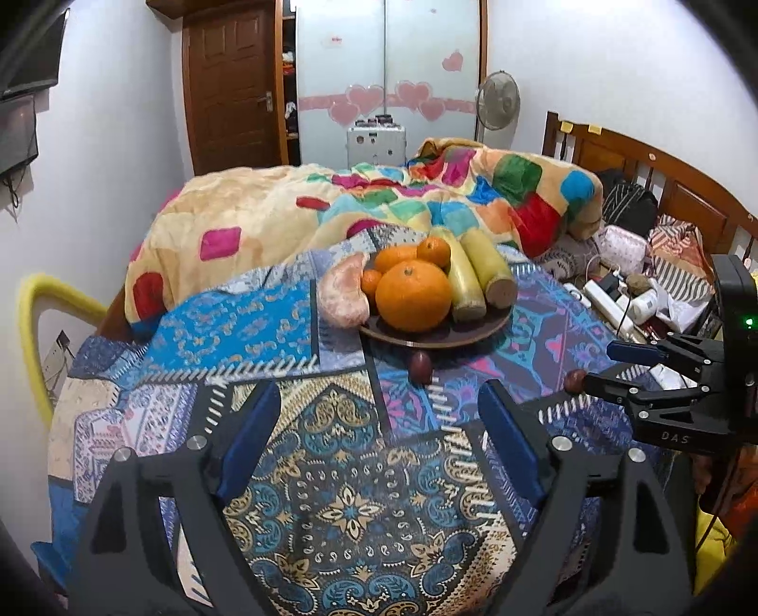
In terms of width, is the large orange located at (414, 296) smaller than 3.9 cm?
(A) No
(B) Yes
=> A
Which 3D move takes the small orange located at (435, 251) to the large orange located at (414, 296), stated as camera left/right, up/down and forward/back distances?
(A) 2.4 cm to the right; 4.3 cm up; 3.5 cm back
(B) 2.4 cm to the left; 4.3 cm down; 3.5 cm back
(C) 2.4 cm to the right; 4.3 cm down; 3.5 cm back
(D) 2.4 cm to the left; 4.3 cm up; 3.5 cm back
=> B
